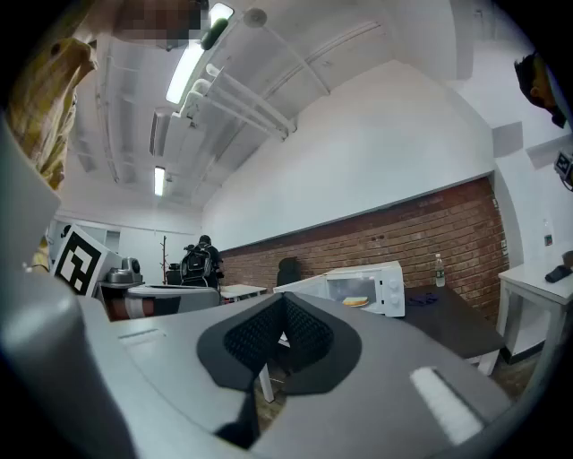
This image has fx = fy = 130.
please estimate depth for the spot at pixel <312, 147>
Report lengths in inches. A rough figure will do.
55 in

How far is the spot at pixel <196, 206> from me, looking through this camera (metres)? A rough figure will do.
4.06 m

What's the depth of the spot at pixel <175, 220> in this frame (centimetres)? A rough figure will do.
348 cm

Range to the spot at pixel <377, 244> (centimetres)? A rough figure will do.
100 cm

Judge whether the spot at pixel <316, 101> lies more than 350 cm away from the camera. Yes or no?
no

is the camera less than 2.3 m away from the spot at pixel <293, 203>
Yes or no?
yes

